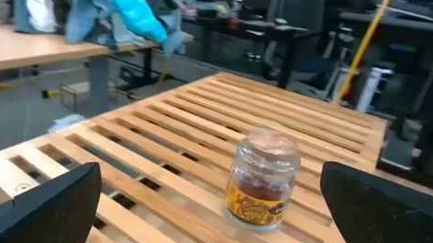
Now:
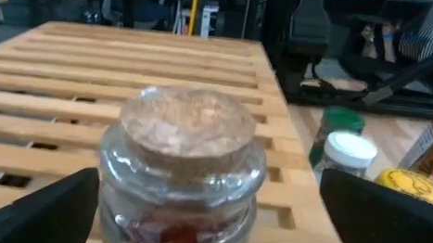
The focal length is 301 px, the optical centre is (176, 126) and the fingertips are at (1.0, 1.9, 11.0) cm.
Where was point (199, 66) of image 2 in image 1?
[319, 126]
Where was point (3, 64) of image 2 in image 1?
[190, 96]
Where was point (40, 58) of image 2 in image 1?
[211, 97]
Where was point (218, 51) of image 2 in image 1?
[343, 119]
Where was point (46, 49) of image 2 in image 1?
[217, 92]
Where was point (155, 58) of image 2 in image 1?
[288, 114]
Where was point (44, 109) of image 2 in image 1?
[210, 128]
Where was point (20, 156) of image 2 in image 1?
[196, 148]
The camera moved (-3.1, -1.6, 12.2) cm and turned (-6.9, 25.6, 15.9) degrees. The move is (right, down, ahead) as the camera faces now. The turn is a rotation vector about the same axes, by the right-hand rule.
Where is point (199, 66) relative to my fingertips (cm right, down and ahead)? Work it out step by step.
In image 1: (319, 126)
Lens distortion: small
Corrected for the turn = (319, 126) rotated by (6.9, -25.6, -15.9) degrees = (167, 73)
Parallax in x = 167 − 199 = -32 px
Pixels from centre = 167 − 176 = -9 px
Depth = (focal length × move right − pixels from centre × move ahead) / parallax = (301 × (-3.1) − (-9) × 12.2) / (-32) = (-933.1 − (-109.8)) / (-32) = -823.3 / (-32) = 25.7 cm
Right of the camera = (x − centre x) × depth / focal length = (199 − 176) × 25.7 / 301 = 2.0 cm
Down from the camera = (y − centre y) × depth / focal length = (66 − 126) × 25.7 / 301 = -5.1 cm
From the fingertips = (right, down, depth) − fingertips = (2.0, -5.1, 25.7) − (1.0, 1.9, 11.0) = (1.0, -7.0, 14.7) cm
Between the fingers? no
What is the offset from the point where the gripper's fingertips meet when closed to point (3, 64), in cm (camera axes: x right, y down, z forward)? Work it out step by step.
In image 1: (190, 96)
Lens distortion: small, but there's too little parallax to triangulate reliably
Depth ≈ 23.7 cm
Right of the camera ≈ -13.8 cm
Down from the camera ≈ -4.9 cm
From the fingertips = (right, down, depth) − fingertips = (-13.8, -4.9, 23.7) − (1.0, 1.9, 11.0) = (-14.8, -6.8, 12.7) cm
Between the fingers? no
